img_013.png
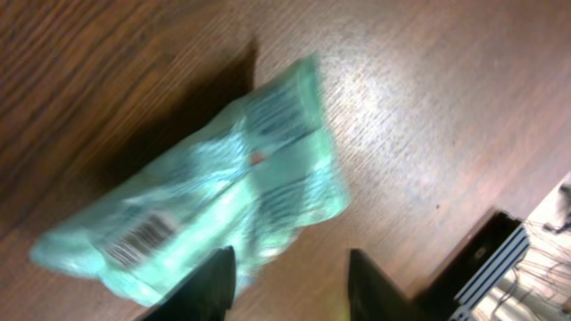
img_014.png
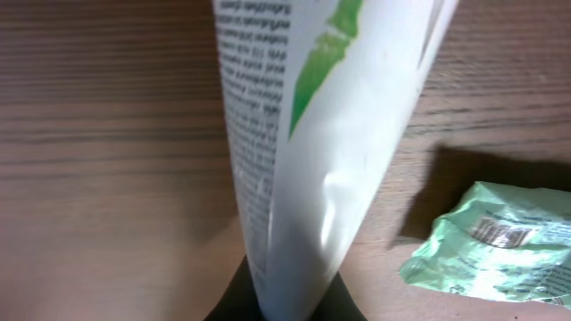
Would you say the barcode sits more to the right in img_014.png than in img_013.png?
Yes
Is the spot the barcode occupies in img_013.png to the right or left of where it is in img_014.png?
Left
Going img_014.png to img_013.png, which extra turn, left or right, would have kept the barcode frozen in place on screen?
Left
